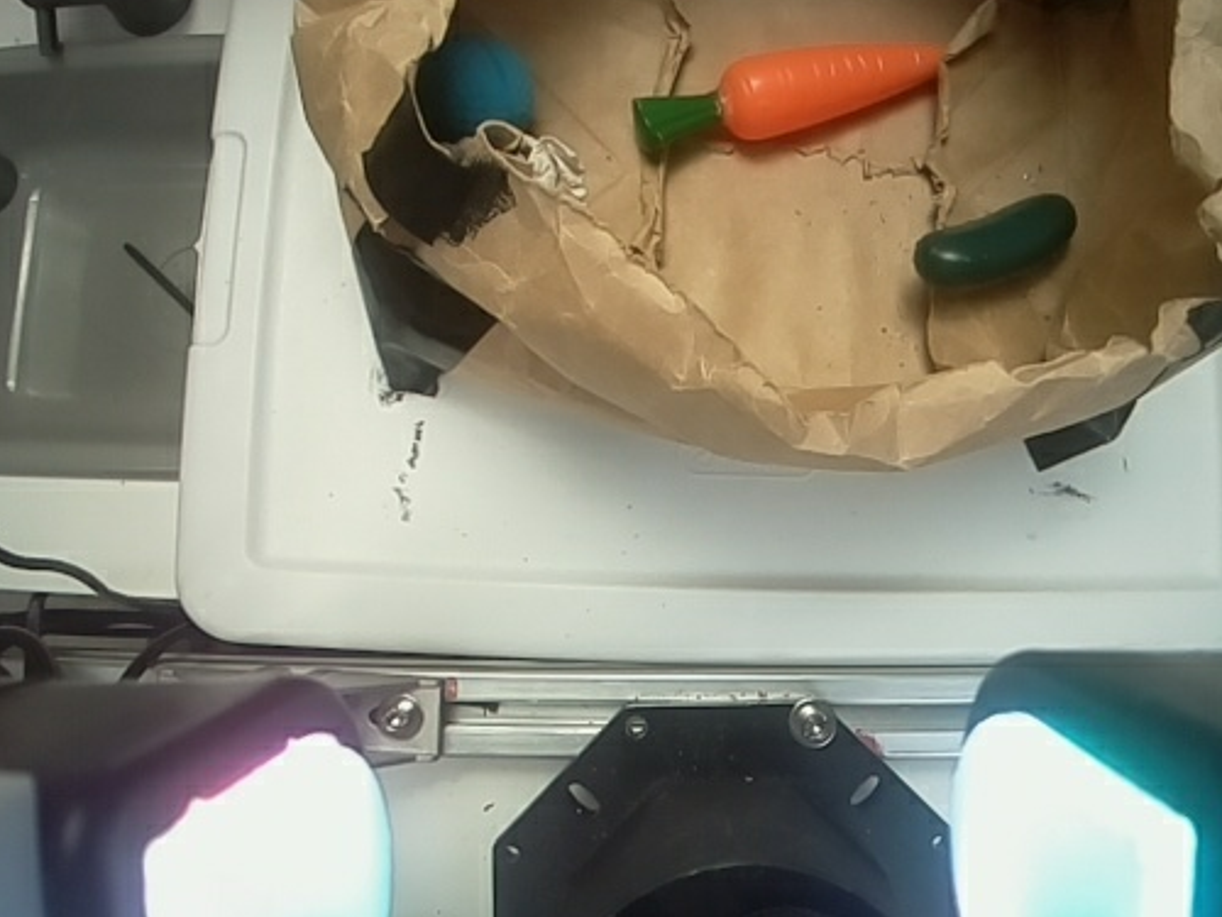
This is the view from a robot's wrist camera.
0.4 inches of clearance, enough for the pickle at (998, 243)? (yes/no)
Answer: no
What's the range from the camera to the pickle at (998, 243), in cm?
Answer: 25.8 centimeters
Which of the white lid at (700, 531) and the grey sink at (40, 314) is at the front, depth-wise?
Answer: the white lid
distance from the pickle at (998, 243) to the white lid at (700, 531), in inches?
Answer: 5.4 inches
